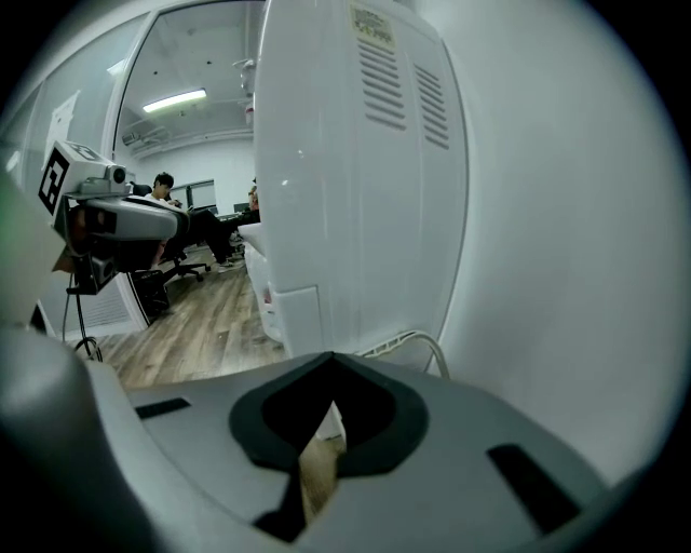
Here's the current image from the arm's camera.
Question: Of point (x=374, y=264) and point (x=383, y=347), which one is farther from the camera?
Answer: Point (x=383, y=347)

Question: Depth check: is point (x=474, y=241) in front of point (x=392, y=251) from the camera's point of view? Reply YES or NO.
Answer: NO

Question: What distance separates point (x=320, y=338) from the camera? Roughly is fine.
Answer: 175 mm

Question: What's the camera's distance to point (x=367, y=173)? Roughly is fine.
Answer: 138 mm

